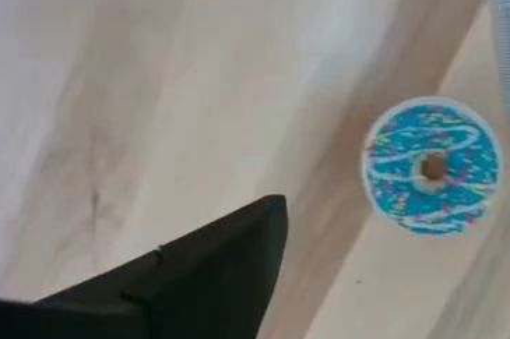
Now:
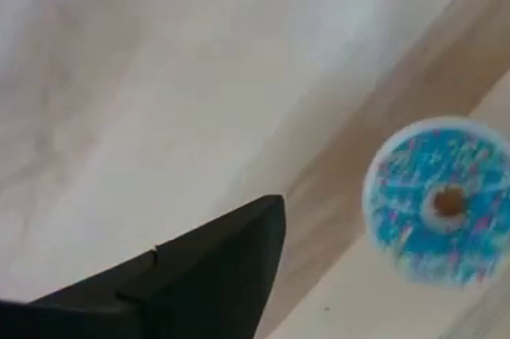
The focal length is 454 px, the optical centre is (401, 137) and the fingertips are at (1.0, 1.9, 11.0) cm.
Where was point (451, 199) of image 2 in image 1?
[434, 163]
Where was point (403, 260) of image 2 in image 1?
[405, 219]
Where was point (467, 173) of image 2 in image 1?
[439, 137]
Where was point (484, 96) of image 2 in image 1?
[443, 78]
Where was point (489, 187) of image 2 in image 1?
[460, 145]
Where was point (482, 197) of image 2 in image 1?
[457, 153]
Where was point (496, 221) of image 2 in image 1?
[473, 170]
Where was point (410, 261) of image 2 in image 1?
[411, 219]
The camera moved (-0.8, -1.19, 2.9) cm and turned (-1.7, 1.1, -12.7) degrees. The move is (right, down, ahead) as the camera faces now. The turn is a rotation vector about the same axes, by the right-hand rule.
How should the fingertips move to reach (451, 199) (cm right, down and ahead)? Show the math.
Match in image 1: (434, 163)
Lens distortion: small
Corrected for the turn = (434, 163) rotated by (1.7, -1.1, 12.7) degrees = (420, 155)
Disparity in y = 155 - 199 = -44 px
Pixels from centre = 155 - 137 = 18 px
Depth = (focal length × move down - pixels from centre × move ahead) / disparity = (454 × (-1.19) - 18 × 2.9) / (-44) = (-540.26 - 52.2) / (-44) = -592.46 / (-44) = 13.5 cm
Right of the camera = (x - centre x) × depth / focal length = (451 - 401) × 13.5 / 454 = 1.5 cm
Down from the camera = (y - centre y) × depth / focal length = (199 - 137) × 13.5 / 454 = 1.8 cm
Offset = (right, down, depth) - fingertips = (1.5, 1.8, 13.5) - (1.0, 1.9, 11.0) = (0.5, -0.1, 2.5) cm
Between the fingers? no
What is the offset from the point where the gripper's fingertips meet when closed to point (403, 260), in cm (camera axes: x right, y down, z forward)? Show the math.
Match in image 1: (405, 219)
Lens distortion: small
Corrected for the turn = (405, 219) rotated by (1.7, -1.1, 12.7) degrees = (380, 203)
Disparity in y = 203 - 260 = -57 px
Pixels from centre = 203 - 137 = 66 px
Depth = (focal length × move down - pixels from centre × move ahead) / disparity = (454 × (-1.19) - 66 × 2.9) / (-57) = (-540.26 - 191.4) / (-57) = -731.66 / (-57) = 12.8 cm
Right of the camera = (x - centre x) × depth / focal length = (403 - 401) × 12.8 / 454 = 0.1 cm
Down from the camera = (y - centre y) × depth / focal length = (260 - 137) × 12.8 / 454 = 3.5 cm
Offset = (right, down, depth) - fingertips = (0.1, 3.5, 12.8) - (1.0, 1.9, 11.0) = (-0.9, 1.6, 1.8) cm
Between the fingers? no
